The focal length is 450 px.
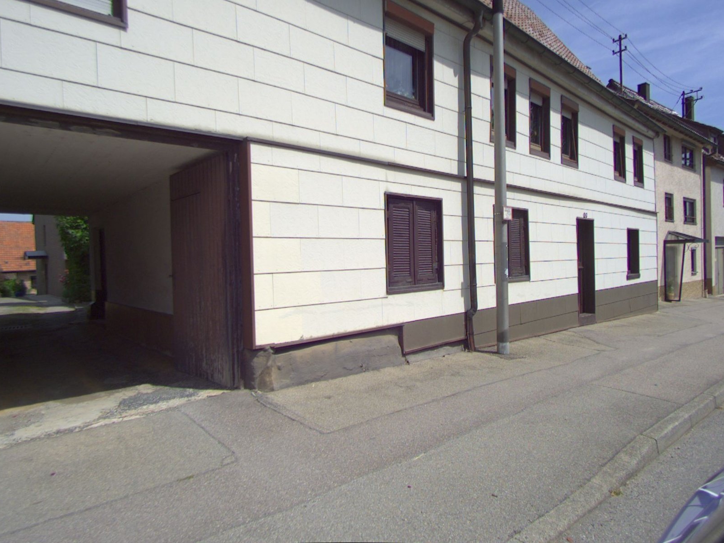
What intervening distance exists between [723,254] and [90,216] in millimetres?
28090

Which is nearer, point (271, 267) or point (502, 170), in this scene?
point (271, 267)

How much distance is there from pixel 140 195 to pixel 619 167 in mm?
11566

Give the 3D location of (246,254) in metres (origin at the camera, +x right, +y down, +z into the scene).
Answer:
(-1.14, -0.17, 4.41)

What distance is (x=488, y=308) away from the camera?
286 inches

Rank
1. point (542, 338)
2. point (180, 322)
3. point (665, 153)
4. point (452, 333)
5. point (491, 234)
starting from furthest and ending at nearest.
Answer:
point (665, 153), point (542, 338), point (491, 234), point (452, 333), point (180, 322)

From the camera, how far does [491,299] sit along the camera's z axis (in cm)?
730

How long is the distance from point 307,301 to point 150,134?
7.11ft

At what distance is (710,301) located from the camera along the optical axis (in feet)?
59.4

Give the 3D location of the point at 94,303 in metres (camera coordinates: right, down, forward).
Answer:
(-5.92, 0.69, 9.80)

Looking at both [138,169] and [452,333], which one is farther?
[452,333]

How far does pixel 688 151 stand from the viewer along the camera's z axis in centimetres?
2003

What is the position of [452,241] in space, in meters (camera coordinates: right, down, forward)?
(1.32, -0.42, 6.62)

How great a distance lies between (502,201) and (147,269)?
5.52 m

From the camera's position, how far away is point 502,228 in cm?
663

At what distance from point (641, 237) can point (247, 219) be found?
473 inches

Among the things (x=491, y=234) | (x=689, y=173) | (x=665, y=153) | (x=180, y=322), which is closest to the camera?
(x=180, y=322)

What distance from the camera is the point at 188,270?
202 inches

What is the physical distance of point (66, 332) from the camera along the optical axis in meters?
8.60

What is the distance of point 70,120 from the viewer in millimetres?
3506

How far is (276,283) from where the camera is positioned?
15.0 feet

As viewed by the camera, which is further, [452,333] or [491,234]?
[491,234]

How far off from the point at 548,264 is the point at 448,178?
335 cm
